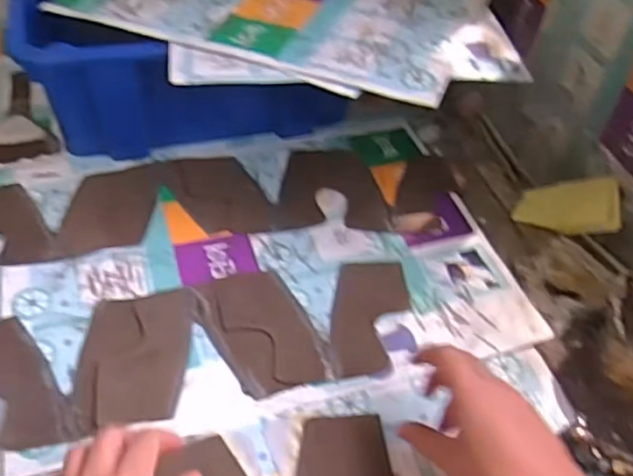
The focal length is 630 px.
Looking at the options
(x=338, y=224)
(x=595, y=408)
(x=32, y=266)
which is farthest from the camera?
(x=338, y=224)

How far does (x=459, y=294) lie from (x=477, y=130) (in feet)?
0.94

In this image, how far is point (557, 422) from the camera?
56.1 cm

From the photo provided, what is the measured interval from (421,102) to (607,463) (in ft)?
1.20

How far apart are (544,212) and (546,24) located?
0.24 meters

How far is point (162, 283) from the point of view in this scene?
0.65 metres

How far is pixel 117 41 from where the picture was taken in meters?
0.69

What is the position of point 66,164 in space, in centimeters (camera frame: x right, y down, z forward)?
(-31.2, -9.1, 78.0)

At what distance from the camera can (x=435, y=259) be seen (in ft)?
2.27

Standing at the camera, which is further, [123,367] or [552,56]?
[552,56]

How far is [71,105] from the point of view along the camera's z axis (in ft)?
2.37

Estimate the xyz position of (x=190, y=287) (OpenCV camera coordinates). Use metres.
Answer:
(-0.132, 0.052, 0.650)

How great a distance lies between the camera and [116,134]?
764 millimetres

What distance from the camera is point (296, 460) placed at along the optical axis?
532 mm

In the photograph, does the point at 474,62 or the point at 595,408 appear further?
the point at 474,62

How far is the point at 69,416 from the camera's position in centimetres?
54.1

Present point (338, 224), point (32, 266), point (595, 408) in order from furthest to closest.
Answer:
point (338, 224) > point (32, 266) > point (595, 408)

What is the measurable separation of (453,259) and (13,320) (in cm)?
46.0

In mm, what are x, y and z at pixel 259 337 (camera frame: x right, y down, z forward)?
(-56, 99, 615)

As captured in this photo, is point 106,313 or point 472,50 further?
point 472,50

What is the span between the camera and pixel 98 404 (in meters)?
0.55

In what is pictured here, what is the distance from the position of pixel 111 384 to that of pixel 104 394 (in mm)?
11

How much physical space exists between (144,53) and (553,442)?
1.802 feet
